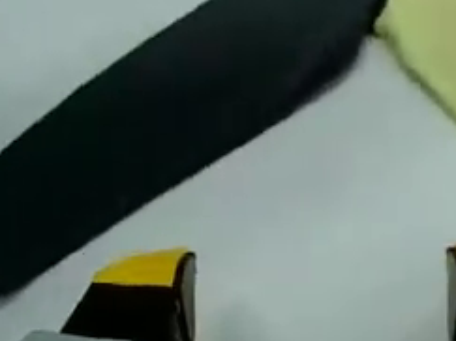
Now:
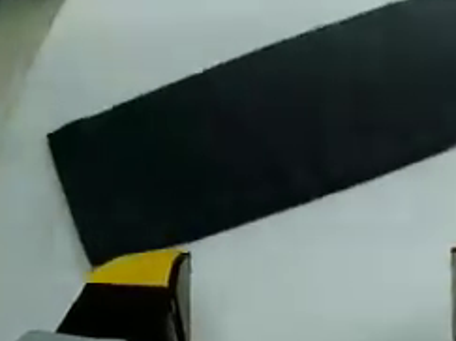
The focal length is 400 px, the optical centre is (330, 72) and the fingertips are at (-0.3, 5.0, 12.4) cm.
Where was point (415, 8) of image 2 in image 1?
out of view
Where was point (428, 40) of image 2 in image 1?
[250, 20]
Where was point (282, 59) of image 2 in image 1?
[123, 75]
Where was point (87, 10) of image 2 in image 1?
out of view
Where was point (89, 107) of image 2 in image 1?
out of view
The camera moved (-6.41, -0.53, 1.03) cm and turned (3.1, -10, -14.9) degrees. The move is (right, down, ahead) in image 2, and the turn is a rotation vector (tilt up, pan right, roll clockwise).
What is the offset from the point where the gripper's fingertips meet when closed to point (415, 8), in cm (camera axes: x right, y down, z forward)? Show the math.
Match in image 1: out of view, so can't triangulate
Depth by eye ~ 30.3 cm
Right of the camera ~ 6.6 cm
Down from the camera ~ -5.0 cm
From the fingertips = (right, down, depth) - fingertips = (6.6, -5.0, 30.3) - (-0.3, 5.0, 12.4) = (6.9, -10.0, 17.9) cm
Would closing now pinch that exact spot? no
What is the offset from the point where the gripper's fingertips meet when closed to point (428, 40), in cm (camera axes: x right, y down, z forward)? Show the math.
Match in image 1: (250, 20)
Lens distortion: small
Corrected for the turn = (250, 20) rotated by (-3.1, 10, 14.9) degrees = (333, 33)
Parallax in x = 333 - 428 = -95 px
Pixels from centre = 333 - 330 = 3 px
Depth = (focal length * move right - pixels from centre * move ahead) / parallax = (400 * (-6.41) - 3 * 1.03) / (-95) = (-2564 - 3.09) / (-95) = -2567.09 / (-95) = 27.0 cm
Right of the camera = (x - centre x) * depth / focal length = (428 - 330) * 27.0 / 400 = 6.6 cm
Down from the camera = (y - centre y) * depth / focal length = (40 - 72) * 27.0 / 400 = -2.2 cm
From the fingertips = (right, down, depth) - fingertips = (6.6, -2.2, 27.0) - (-0.3, 5.0, 12.4) = (6.9, -7.2, 14.6) cm
Would closing now pinch that exact spot? no
